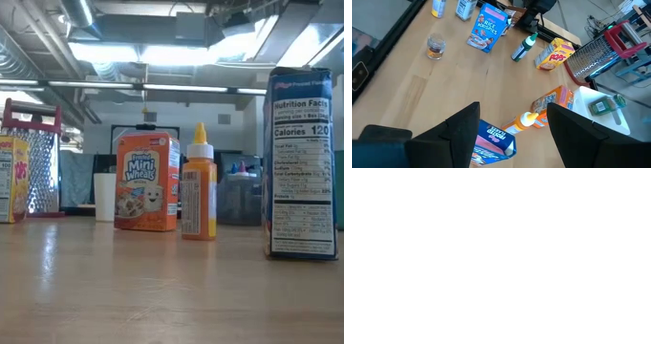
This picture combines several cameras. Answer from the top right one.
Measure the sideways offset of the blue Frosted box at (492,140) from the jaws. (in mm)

23 mm to the left

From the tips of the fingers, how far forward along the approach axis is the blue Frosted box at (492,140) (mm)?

87 mm

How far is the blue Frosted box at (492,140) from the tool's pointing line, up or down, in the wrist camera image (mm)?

106 mm down

